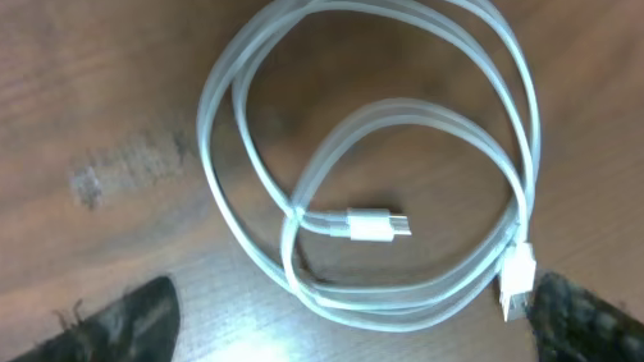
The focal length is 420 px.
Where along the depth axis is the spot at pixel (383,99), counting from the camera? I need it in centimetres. Roughly 16.4 cm.
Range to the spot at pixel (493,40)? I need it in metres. Roughly 0.163 m.
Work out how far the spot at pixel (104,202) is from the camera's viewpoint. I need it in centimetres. Roughly 16.4 cm.
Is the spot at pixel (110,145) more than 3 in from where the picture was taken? Yes.
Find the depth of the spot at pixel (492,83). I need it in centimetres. Roughly 16.5 cm.
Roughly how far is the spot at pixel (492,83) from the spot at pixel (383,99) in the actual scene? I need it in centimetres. Roughly 4.6 cm.
